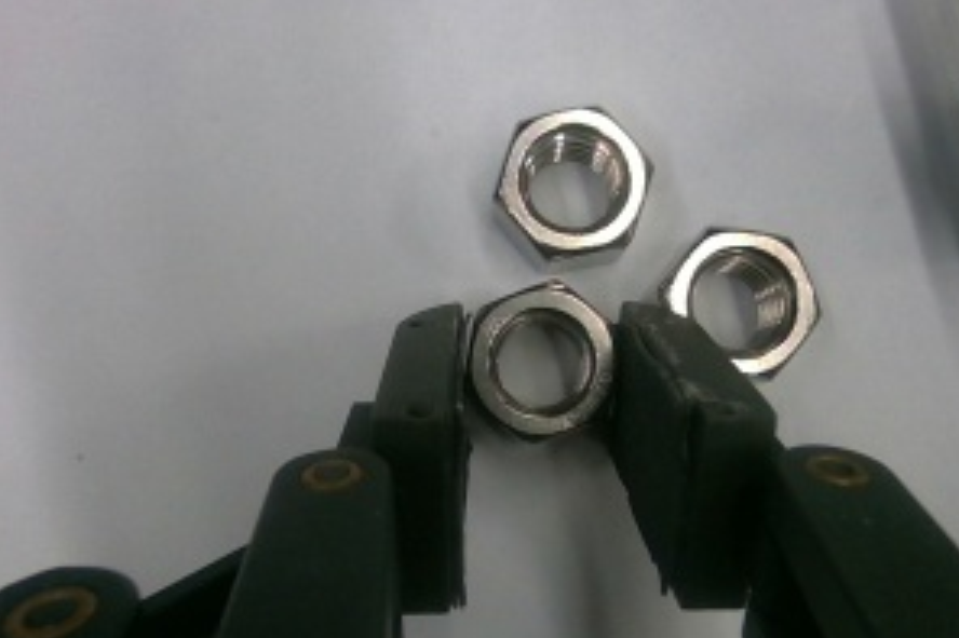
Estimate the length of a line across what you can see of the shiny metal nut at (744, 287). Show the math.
True size: about 2.0 cm
Edges: (696, 247), (805, 339)
Size in pixels = sqrt((805 - 696)^2 + (339 - 247)^2) = 143 px
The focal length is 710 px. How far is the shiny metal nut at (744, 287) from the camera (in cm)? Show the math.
Distance = focal length * true size / size in pixels = 710 * 2.0 / 143 = 9.9 cm
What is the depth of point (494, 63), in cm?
11.1
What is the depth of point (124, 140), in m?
0.112
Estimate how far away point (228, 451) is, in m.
0.110
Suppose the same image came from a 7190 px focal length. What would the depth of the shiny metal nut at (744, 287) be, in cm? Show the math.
Distance = focal length * true size / size in pixels = 7190 * 2.0 / 143 = 100.6 cm
